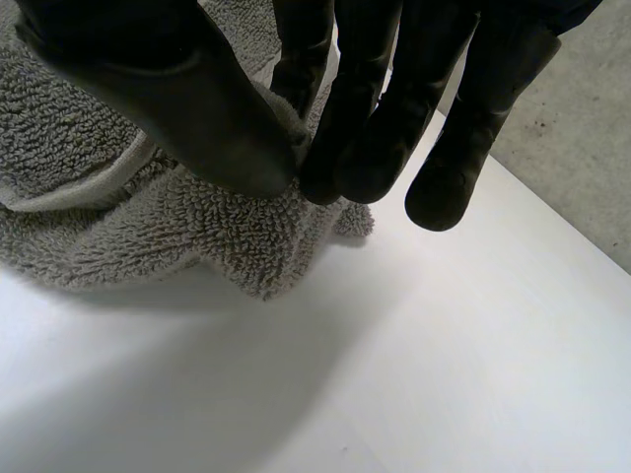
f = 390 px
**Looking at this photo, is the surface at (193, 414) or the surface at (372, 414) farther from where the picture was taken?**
surface at (372, 414)

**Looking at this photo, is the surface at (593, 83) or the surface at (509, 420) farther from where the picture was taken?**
surface at (593, 83)

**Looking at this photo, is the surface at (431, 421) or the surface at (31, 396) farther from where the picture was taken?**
surface at (431, 421)

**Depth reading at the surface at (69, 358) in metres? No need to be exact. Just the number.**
0.14

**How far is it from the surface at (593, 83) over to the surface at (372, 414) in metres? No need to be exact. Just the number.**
0.55

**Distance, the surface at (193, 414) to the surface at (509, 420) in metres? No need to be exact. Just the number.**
0.18

